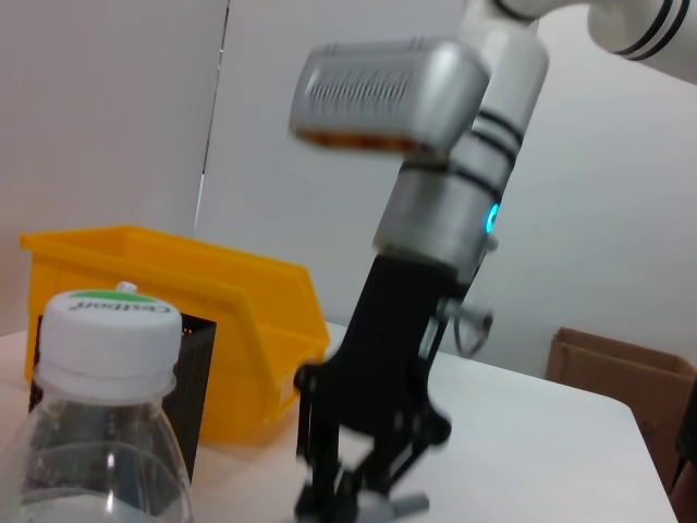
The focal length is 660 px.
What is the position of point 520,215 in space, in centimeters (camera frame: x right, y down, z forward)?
(72.5, -20.0, 269.9)

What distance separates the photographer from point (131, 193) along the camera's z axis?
31.47 inches

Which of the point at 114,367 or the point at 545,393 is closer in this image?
the point at 114,367

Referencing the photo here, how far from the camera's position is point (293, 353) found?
58.8cm

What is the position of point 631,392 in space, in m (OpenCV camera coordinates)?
(1.070, 0.475, 2.473)

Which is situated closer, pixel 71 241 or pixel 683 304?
pixel 71 241

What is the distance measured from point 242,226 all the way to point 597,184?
2.023 meters

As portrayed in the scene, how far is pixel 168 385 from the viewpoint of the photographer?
16.1cm

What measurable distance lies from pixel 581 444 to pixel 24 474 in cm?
58.6

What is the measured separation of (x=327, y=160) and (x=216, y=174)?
169 millimetres

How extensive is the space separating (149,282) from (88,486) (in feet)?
1.128

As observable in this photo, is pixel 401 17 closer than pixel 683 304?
Yes

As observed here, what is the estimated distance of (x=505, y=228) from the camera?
2.720m

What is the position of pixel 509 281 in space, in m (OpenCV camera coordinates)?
(0.697, 0.072, 2.761)

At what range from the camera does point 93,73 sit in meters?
0.683

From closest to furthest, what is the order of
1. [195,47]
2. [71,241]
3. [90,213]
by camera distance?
[71,241]
[90,213]
[195,47]

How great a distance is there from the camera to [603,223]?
264.5 centimetres

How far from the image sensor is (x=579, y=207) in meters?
2.650

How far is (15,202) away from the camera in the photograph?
0.617 meters

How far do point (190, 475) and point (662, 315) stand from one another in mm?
2636

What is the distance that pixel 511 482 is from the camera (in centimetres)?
53.5

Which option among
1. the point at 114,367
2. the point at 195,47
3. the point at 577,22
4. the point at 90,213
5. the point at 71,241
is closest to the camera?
the point at 114,367

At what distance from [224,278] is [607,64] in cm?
234.7
